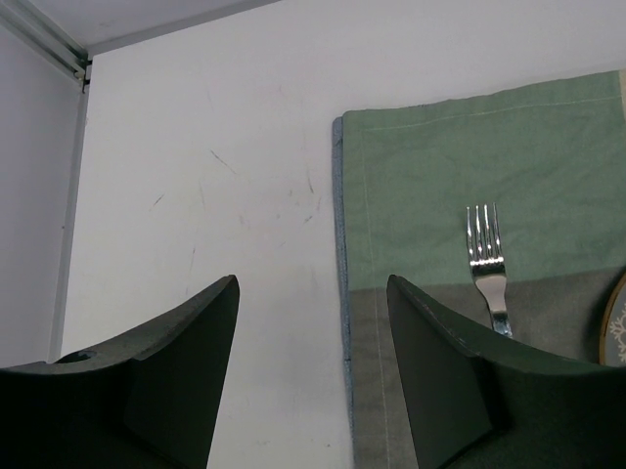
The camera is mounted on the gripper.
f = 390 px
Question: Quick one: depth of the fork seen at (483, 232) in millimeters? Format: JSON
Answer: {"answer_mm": 296}

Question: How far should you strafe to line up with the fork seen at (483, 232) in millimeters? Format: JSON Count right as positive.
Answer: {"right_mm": 131}

